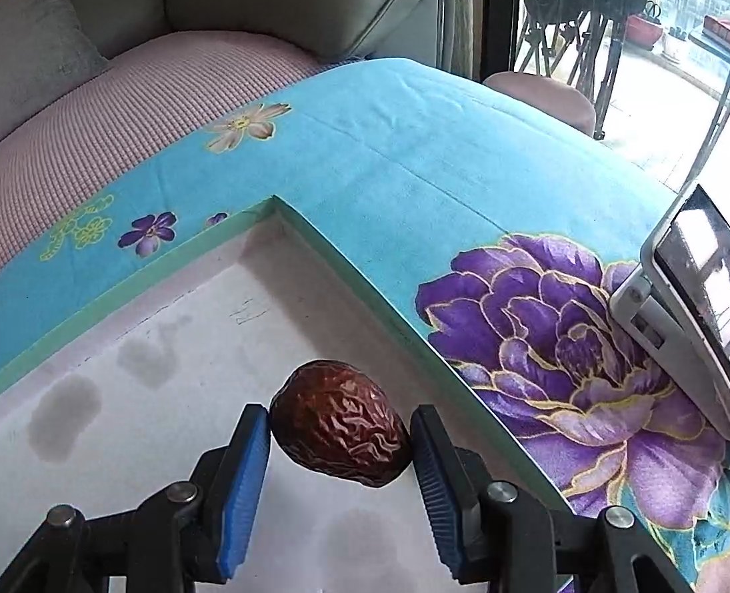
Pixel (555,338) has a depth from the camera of 7.4 in.
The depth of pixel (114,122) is 14.8 in.
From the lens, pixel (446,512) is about 3.0 in away.
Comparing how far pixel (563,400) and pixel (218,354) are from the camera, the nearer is pixel (563,400).
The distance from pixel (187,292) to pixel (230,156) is 5.4 in.
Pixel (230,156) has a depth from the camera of 12.0 in.
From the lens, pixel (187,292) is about 8.8 in away.
